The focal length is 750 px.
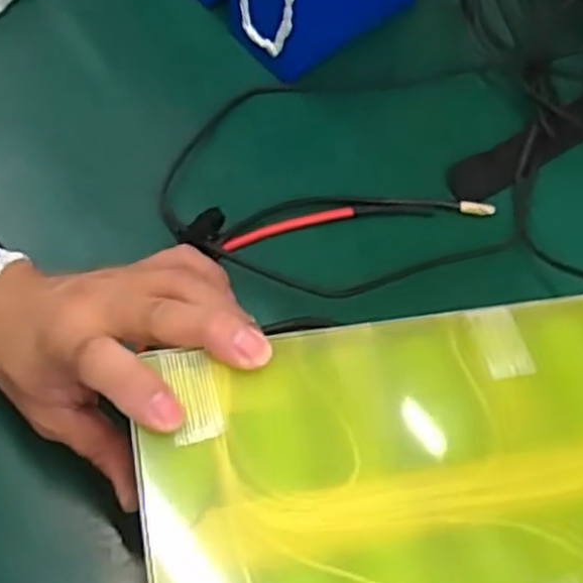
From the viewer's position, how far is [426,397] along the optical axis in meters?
0.313

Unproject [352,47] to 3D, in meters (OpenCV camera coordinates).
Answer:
(0.050, -0.199, 0.600)

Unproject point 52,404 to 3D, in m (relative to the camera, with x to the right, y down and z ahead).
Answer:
(-0.110, 0.052, 0.346)

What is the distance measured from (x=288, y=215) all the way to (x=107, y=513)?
219 mm

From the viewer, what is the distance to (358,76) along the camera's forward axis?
23.06 inches

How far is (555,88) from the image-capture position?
574mm

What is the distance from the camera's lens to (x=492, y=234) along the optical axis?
21.01 inches

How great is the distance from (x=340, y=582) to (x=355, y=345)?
0.091 meters

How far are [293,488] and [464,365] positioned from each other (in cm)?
8.9

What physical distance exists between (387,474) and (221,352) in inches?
3.14

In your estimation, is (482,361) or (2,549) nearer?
(482,361)

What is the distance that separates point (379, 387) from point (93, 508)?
0.194 m

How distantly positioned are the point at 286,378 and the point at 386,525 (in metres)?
0.066

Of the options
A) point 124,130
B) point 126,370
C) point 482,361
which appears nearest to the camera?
point 126,370

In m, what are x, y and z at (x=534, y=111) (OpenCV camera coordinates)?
(0.182, -0.136, 0.566)

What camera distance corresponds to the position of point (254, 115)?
550mm

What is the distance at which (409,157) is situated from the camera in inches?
22.34

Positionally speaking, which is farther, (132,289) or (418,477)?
(132,289)

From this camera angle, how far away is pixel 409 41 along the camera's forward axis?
1.988ft

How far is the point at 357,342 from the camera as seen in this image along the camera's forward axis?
321 millimetres

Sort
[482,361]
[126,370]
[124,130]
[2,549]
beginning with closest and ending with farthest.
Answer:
1. [126,370]
2. [482,361]
3. [2,549]
4. [124,130]

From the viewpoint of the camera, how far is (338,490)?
0.961 ft
